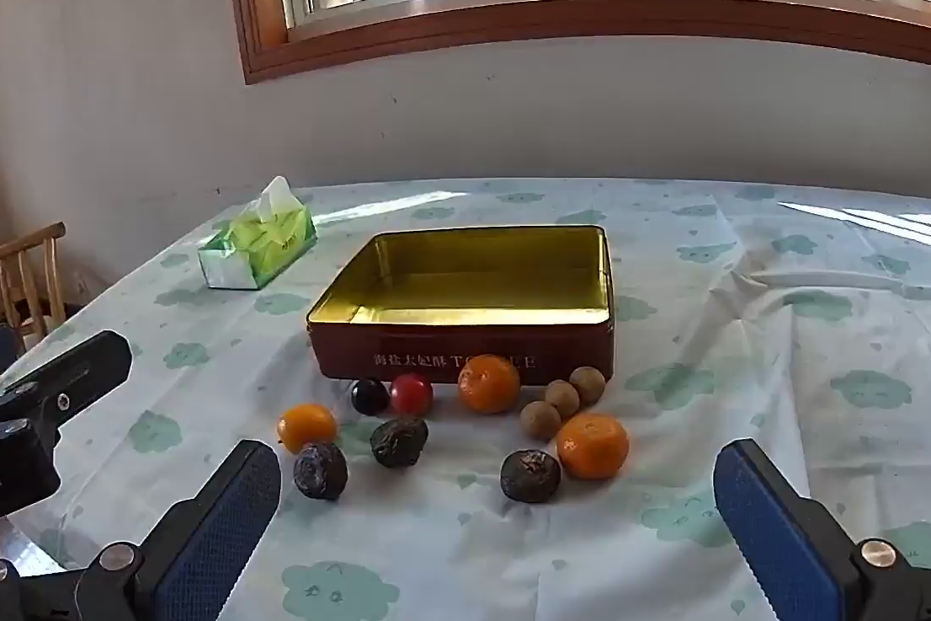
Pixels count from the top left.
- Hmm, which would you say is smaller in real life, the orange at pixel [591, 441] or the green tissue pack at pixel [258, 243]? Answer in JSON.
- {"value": "orange"}
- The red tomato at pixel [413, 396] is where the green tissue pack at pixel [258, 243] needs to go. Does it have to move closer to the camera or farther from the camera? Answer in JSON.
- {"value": "closer"}
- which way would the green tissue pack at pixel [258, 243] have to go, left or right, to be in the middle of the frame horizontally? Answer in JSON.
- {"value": "right"}
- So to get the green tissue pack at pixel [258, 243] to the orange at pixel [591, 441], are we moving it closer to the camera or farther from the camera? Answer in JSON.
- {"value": "closer"}
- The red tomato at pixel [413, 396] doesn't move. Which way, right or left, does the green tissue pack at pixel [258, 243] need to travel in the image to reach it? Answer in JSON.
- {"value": "right"}
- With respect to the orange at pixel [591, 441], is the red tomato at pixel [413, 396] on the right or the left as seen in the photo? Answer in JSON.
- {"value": "left"}
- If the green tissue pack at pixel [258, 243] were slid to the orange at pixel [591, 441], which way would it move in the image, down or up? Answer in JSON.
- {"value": "down"}
